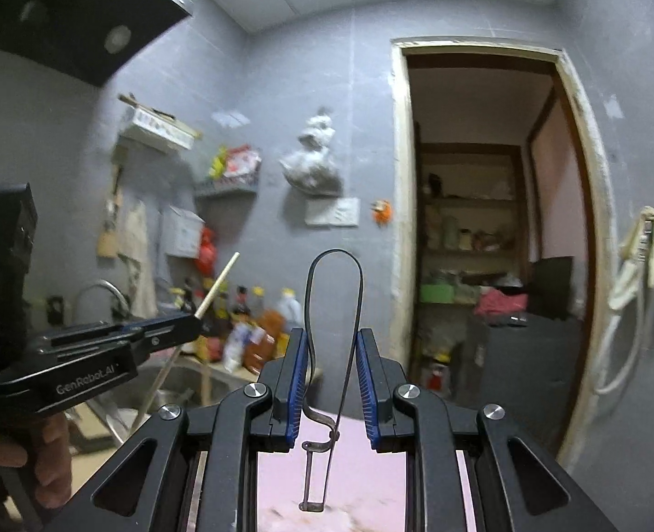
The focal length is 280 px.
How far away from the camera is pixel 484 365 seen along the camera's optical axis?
101.3 cm

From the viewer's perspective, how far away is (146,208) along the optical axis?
2.598 feet

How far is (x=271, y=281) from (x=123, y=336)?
847 mm

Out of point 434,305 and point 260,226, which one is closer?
point 260,226

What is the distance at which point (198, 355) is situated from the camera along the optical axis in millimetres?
799

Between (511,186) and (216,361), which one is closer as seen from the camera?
(216,361)

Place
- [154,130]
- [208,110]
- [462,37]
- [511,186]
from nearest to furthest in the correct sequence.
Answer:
[154,130], [462,37], [208,110], [511,186]

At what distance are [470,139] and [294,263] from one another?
176.3 cm

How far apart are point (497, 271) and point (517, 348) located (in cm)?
100.6

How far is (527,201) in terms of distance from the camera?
1619 mm

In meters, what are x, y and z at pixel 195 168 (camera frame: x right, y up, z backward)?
(-0.518, 0.384, -0.982)

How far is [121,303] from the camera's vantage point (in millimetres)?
528

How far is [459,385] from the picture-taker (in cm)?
142.6

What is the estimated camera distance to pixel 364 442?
1.443 ft

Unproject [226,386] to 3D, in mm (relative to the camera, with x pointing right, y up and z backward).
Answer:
(-269, -324, -676)

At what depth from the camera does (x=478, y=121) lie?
176.6cm

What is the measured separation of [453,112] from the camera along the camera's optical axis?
5.965ft

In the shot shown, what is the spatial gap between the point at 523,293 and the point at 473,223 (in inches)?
26.75

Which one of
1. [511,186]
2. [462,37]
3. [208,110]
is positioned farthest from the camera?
[511,186]

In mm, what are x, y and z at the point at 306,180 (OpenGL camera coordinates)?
(-63, 262, -836)

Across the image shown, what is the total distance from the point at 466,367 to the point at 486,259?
890 mm

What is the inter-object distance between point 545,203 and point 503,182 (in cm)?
47.4

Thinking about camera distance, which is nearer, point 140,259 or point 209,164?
point 140,259
